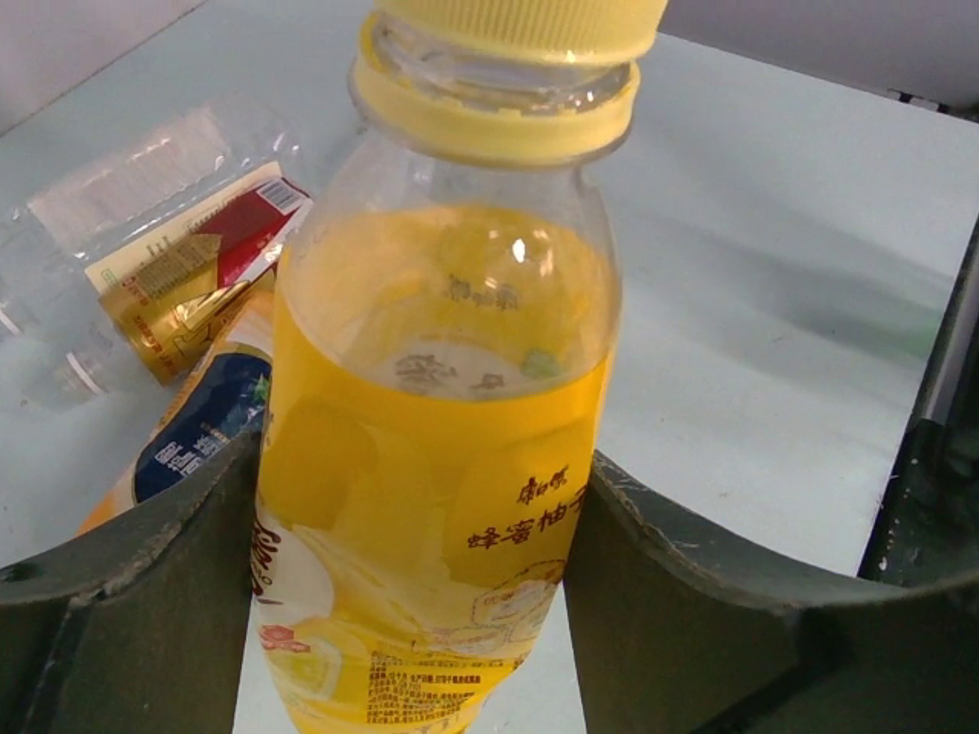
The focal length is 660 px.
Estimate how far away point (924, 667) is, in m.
0.040
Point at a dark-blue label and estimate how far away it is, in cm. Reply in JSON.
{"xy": [221, 412], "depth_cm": 33.4}
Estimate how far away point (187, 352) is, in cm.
38.3
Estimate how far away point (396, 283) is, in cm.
9.1
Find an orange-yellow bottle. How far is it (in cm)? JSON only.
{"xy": [447, 309], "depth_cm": 9.0}
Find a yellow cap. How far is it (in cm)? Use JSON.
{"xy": [542, 31], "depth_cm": 7.2}
